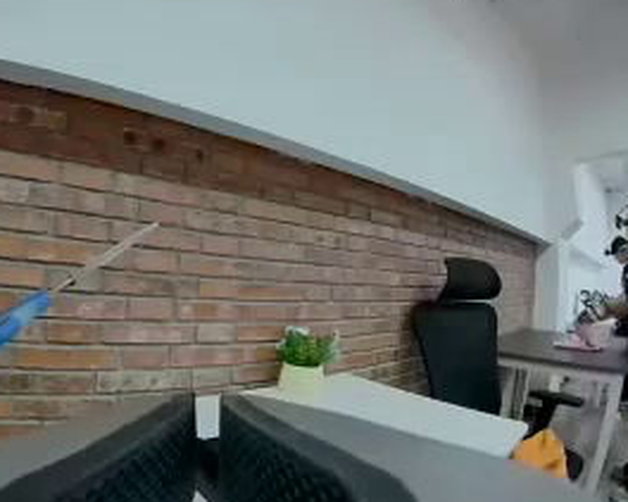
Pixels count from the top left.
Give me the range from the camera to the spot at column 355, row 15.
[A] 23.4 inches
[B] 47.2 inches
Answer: B
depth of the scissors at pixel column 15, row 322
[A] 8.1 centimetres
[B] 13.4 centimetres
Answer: B
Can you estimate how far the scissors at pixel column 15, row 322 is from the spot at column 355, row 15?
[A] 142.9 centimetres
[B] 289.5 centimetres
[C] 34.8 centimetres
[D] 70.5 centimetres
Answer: A
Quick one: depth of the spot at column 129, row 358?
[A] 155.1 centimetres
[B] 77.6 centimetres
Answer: B
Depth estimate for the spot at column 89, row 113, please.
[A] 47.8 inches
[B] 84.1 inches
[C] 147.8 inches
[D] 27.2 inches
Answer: D
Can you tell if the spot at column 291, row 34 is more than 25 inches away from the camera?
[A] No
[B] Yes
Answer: B
